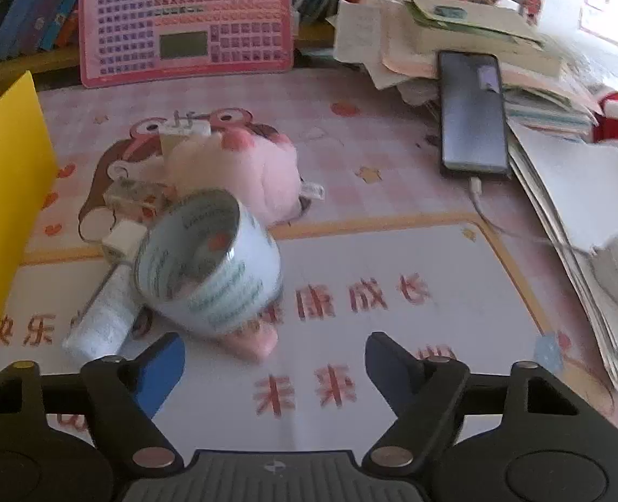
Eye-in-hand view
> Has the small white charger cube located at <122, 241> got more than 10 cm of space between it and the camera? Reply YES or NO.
YES
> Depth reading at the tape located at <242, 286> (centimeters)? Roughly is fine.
22
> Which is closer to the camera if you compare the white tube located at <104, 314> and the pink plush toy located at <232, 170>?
white tube
